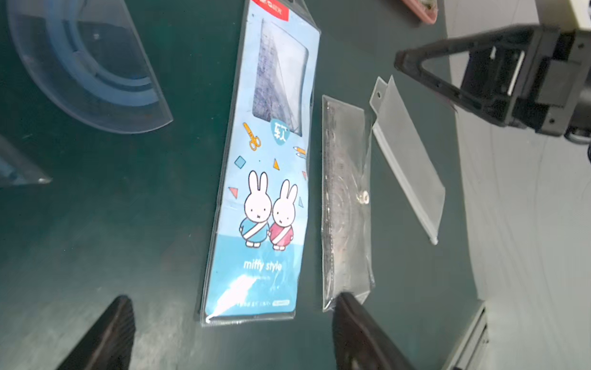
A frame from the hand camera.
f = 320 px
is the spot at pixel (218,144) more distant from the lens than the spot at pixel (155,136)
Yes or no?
Yes.

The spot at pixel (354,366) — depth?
Relative to the camera, the spot at pixel (354,366) sits at a depth of 0.10 metres.

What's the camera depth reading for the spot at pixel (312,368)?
In this image, the depth of the spot at pixel (312,368) is roughly 0.28 metres.

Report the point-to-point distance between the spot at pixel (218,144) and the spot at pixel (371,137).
distance from the spot at pixel (218,144) to the spot at pixel (371,137) is roughly 0.22 metres

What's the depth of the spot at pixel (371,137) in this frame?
The camera sees the spot at pixel (371,137) at a depth of 0.37 metres.

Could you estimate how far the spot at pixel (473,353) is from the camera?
The spot at pixel (473,353) appears at a camera distance of 0.67 metres.

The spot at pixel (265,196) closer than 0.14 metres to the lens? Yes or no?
No.

